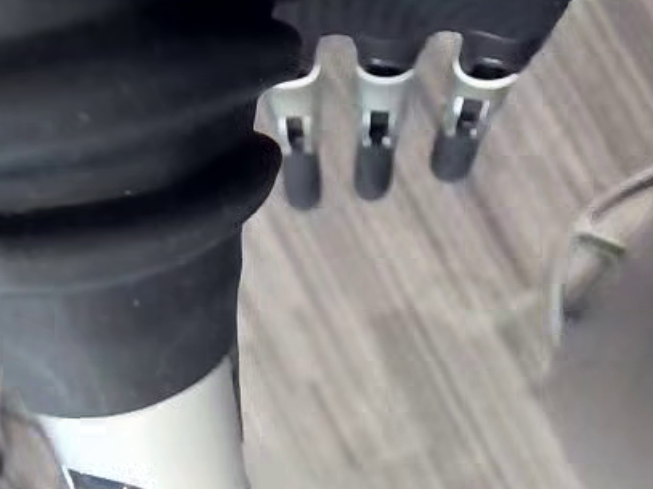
Which is farther away in this picture, point (x=119, y=36) or point (x=493, y=289)? point (x=493, y=289)
Which is farther away in this picture, point (x=363, y=271) or point (x=146, y=417)? point (x=363, y=271)
Which is farther away in this picture, point (x=644, y=4) or point (x=29, y=321)? point (x=644, y=4)
Range to point (x=37, y=137)? (Unit: inches) 1.9
Checking: how far is point (x=119, y=36) from point (x=493, y=289)? (Unit: inches) 22.9
